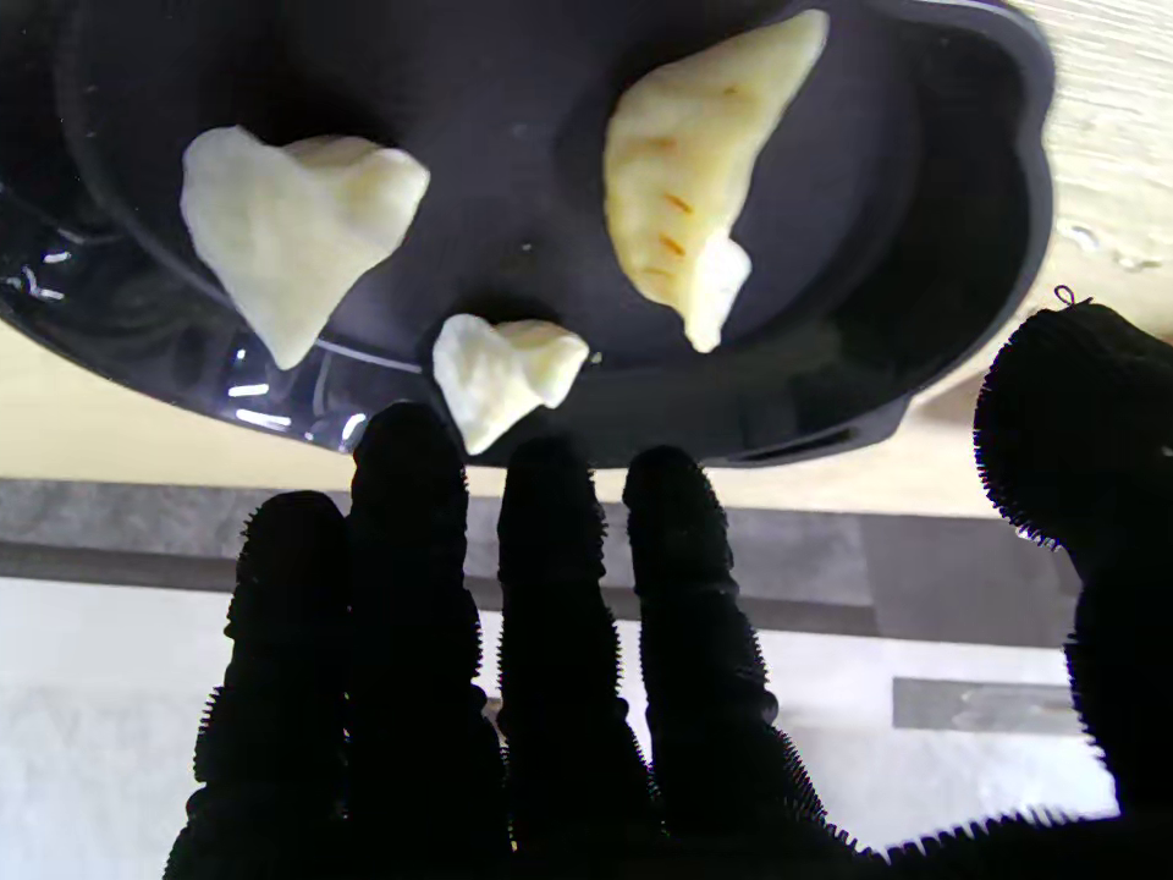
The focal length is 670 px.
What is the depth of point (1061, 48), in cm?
11.7
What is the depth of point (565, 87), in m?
0.12
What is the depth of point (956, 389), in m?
0.28
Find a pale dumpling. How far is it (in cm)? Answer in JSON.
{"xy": [700, 114], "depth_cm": 11.8}
